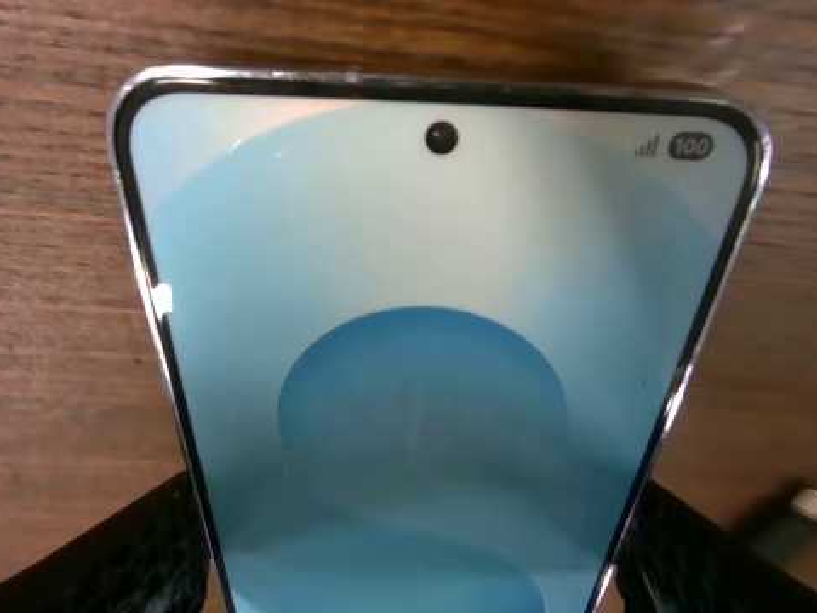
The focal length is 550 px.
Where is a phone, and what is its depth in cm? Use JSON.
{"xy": [434, 249], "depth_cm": 6.4}
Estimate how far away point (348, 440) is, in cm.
7.7
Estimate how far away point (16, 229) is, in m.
0.07
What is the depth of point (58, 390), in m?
0.09
